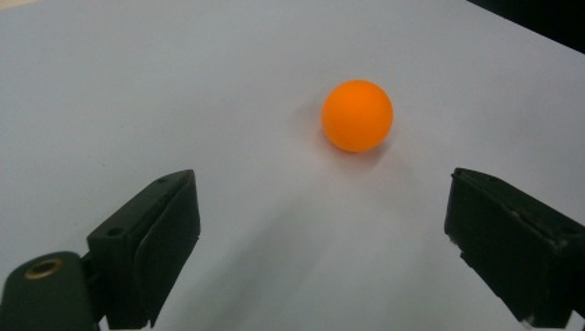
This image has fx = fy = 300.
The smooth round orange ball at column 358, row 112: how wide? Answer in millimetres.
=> about 37 mm
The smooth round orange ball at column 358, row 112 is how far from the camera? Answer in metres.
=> about 0.153 m
